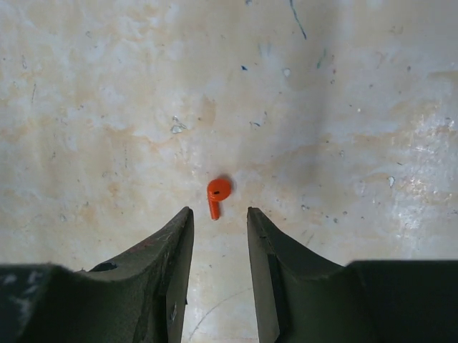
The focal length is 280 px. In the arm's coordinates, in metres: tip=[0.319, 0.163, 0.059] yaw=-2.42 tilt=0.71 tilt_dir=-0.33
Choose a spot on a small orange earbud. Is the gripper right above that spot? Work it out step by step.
Small orange earbud: pixel (218, 189)
Spot straight below the gripper: (248, 187)
Gap right in the picture ≈ -0.020 m
Gap up in the picture ≈ -0.002 m
Picture right, in the arm's axes = (cos(yaw), sin(yaw)) = (cos(-2.42), sin(-2.42)) = (-0.751, -0.661)
Picture up, in the arm's axes = (-sin(yaw), cos(yaw)) = (0.661, -0.751)
Move = gap right × picture right + gap up × picture up = -0.020 × (-0.751, -0.661) + (-0.002) × (0.661, -0.751) = (0.014, 0.015) m
Goal = tip + move = (0.319, 0.163) + (0.014, 0.015) = (0.333, 0.178) m
Distance to move = √(0.014² + 0.015²) = 0.021 m
Lined up (within 0.02 m)? 0.021 ≥ 0.02, so no
